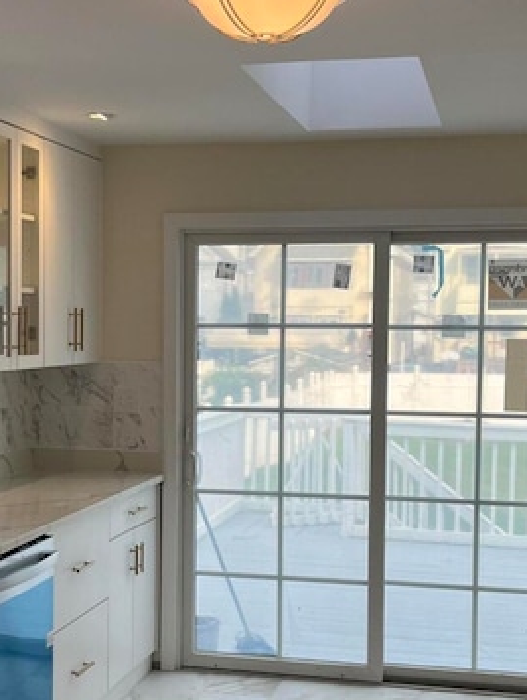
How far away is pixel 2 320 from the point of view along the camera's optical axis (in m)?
4.41

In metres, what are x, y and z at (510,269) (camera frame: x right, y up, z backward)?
(1.01, 0.33, -5.25)

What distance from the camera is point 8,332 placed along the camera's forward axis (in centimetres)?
445

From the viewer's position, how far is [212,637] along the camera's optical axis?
18.1 feet

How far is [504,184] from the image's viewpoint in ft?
17.0

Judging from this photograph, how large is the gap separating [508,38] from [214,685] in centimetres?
301

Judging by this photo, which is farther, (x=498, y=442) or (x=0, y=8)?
(x=498, y=442)

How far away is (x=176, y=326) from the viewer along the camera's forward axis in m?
5.46

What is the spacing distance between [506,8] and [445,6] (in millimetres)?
154

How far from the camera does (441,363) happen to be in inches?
209

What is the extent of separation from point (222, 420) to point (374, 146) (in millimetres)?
1339

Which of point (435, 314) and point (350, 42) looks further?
point (435, 314)

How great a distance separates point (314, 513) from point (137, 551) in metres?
0.81

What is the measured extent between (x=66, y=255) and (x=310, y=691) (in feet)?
6.86

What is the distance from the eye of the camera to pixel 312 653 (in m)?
5.42

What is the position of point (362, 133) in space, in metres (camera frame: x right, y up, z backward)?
(0.39, 0.87, -5.09)

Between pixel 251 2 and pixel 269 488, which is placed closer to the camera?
pixel 251 2

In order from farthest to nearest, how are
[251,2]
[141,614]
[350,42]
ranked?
[141,614] → [350,42] → [251,2]

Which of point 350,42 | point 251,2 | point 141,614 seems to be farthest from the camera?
point 141,614

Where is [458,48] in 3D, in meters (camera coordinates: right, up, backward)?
(0.55, 0.85, -3.61)

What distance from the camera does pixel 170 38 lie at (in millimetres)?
3454

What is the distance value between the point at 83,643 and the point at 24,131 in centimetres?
192

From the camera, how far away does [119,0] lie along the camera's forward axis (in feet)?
9.98
